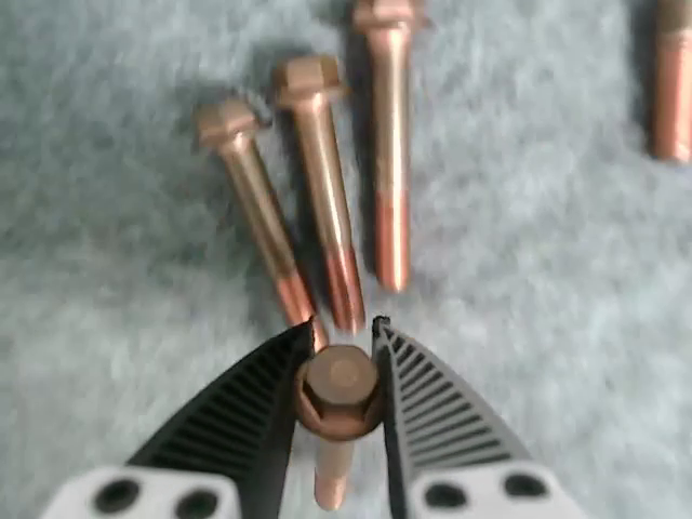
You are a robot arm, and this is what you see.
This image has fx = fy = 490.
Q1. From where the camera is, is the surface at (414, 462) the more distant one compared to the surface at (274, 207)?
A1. Nope

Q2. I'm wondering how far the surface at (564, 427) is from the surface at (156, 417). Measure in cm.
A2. ~12.7 centimeters

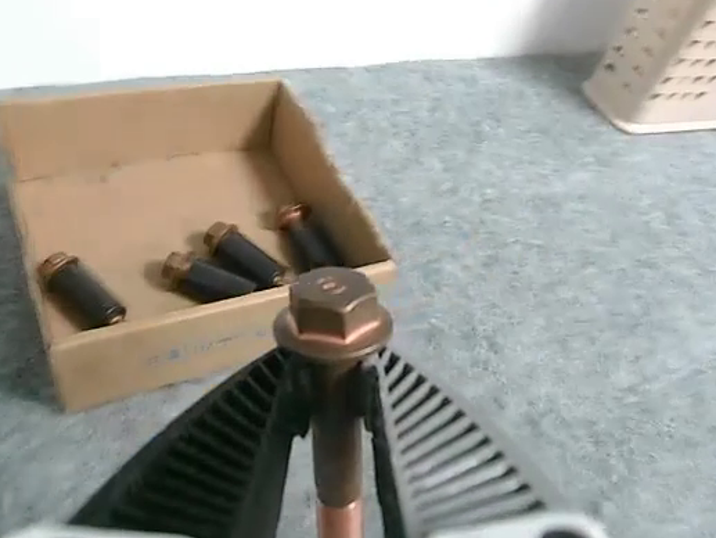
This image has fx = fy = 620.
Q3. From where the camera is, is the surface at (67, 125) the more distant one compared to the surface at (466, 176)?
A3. Nope

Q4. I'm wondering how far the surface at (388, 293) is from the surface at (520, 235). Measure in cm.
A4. ~11.2 centimeters

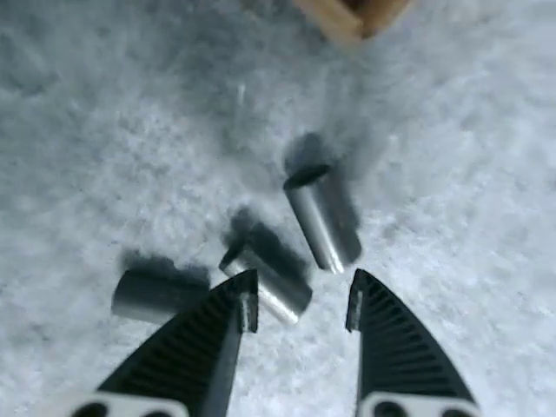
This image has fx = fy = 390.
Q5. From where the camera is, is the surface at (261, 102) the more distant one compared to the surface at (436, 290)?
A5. Nope

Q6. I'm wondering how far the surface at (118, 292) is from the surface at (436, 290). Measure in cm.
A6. ~12.5 centimeters

